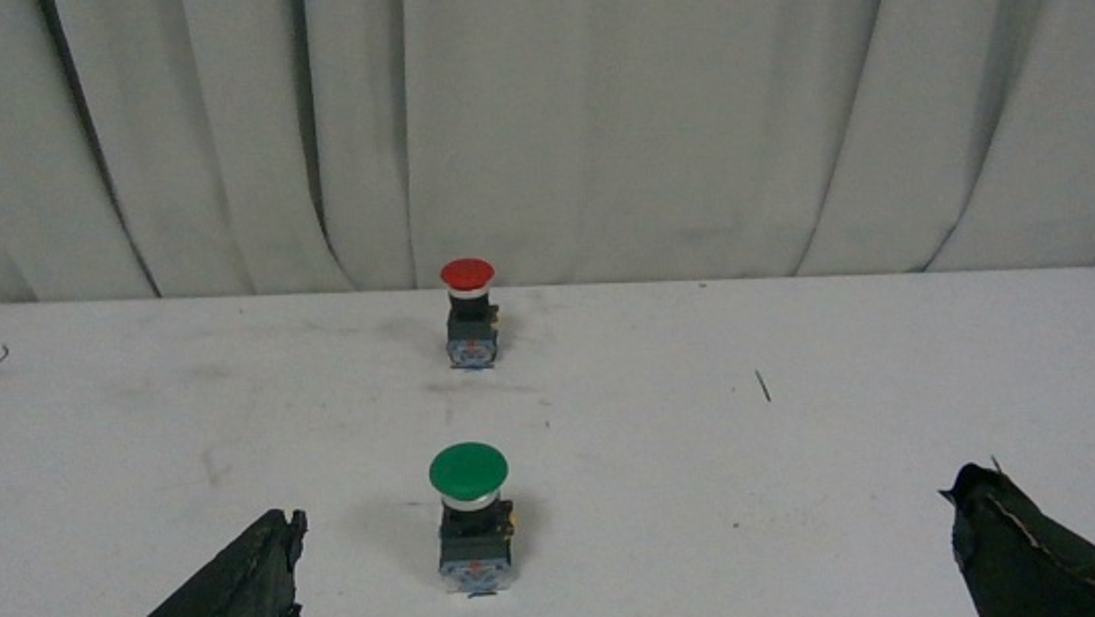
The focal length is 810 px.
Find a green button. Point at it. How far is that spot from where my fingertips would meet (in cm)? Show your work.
Where the fingertips would meet: at (592, 513), depth ≈ 10.0 cm
Green button: at (467, 473), depth ≈ 39.1 cm
Forward = object depth - fingertip depth = 39.1 - 10.0 = 29.1 cm
Right of the fingertips ≈ -3.8 cm
Down from the fingertips ≈ 4.6 cm
Straight-line distance = √(forward² + right² + down²) = √(29.1² + (-3.8)² + 4.6²) = 29.7 cm
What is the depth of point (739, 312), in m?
0.670
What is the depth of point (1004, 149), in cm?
63.4
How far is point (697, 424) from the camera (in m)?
0.544
